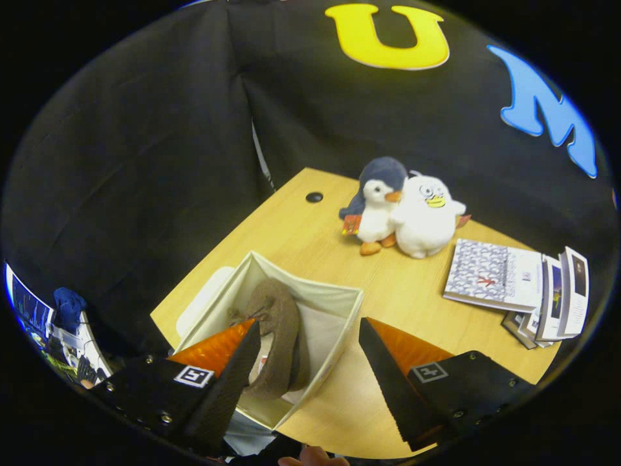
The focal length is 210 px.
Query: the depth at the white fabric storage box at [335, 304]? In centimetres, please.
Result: Around 32.1 centimetres
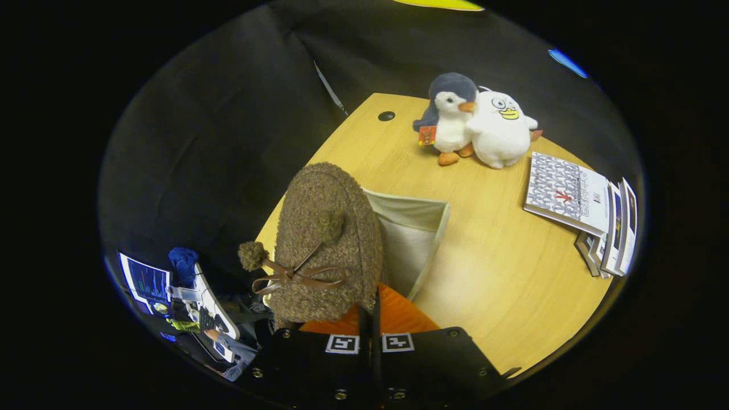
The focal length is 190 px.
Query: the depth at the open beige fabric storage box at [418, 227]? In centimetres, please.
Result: Around 35.1 centimetres
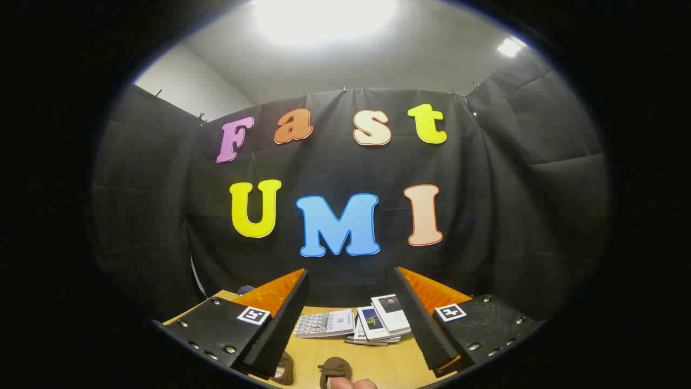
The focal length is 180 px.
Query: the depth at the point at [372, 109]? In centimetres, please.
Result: Around 83.9 centimetres
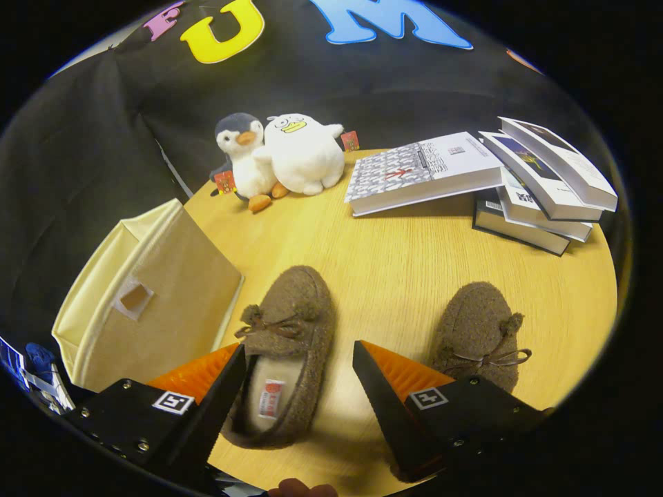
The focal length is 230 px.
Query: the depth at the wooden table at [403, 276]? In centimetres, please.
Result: Around 26.4 centimetres
